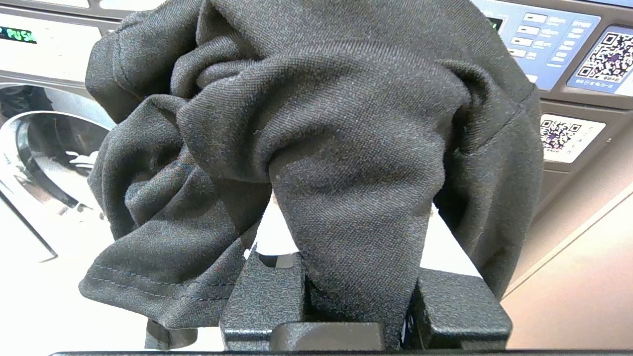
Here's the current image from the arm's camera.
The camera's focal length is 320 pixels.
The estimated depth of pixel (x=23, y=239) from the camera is 111.9 centimeters.
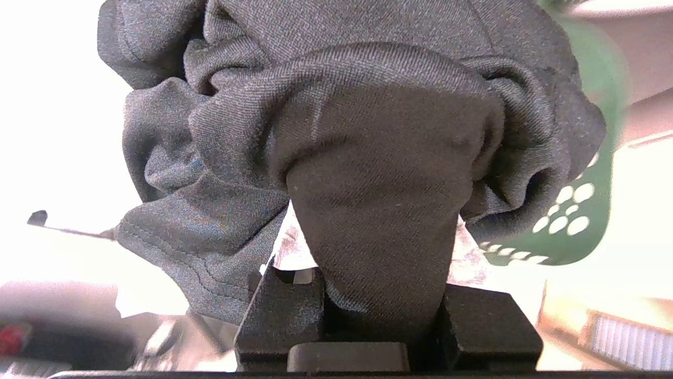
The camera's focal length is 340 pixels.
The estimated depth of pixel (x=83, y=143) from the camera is 62.7 centimeters.
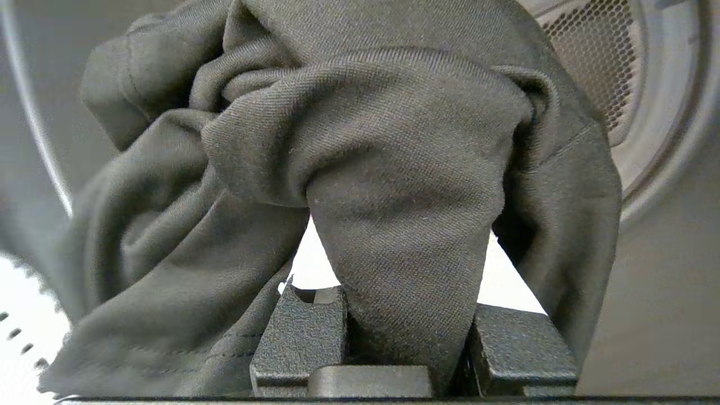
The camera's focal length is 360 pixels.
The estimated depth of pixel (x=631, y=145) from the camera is 49.1 centimeters.
